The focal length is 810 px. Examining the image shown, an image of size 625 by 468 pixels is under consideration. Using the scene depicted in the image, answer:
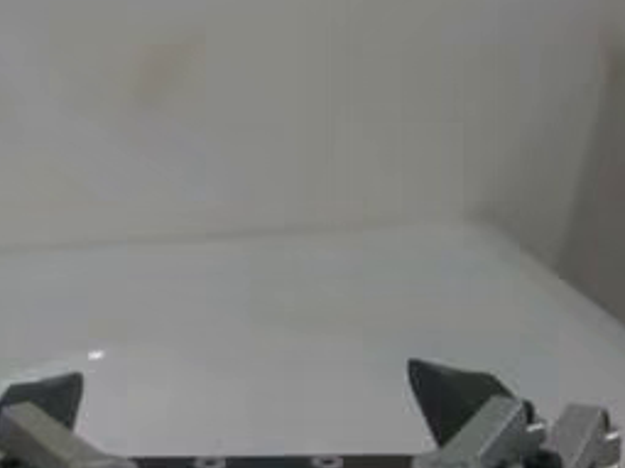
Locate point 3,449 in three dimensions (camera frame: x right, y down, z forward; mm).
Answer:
(-66, 46, 166)

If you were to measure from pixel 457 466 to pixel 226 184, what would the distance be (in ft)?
1.759

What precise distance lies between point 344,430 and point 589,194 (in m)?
0.441

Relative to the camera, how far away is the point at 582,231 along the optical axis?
77.5 centimetres

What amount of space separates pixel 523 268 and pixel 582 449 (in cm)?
48.8

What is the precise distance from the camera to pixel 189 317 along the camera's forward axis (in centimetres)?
54.7

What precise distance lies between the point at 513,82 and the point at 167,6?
30.1cm

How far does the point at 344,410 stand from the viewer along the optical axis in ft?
1.404

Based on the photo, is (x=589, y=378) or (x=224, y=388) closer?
(x=224, y=388)

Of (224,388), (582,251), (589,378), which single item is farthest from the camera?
(582,251)

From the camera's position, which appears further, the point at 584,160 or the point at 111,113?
the point at 584,160

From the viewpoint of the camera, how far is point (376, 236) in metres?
0.706

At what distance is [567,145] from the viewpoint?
2.433 feet

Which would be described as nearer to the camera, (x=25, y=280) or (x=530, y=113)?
(x=25, y=280)

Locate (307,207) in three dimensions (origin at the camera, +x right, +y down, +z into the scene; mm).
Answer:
(-7, -24, 702)

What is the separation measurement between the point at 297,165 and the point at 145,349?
0.260m

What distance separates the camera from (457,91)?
0.701m

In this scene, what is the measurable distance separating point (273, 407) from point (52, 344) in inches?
6.50

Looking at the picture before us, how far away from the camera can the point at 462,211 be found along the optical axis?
29.10 inches

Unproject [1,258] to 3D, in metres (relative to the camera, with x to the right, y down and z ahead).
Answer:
(-0.255, 0.020, 0.636)

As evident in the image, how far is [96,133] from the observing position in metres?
0.637

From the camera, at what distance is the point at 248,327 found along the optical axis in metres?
0.538

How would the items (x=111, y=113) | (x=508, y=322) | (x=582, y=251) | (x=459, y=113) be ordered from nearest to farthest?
(x=508, y=322), (x=111, y=113), (x=459, y=113), (x=582, y=251)
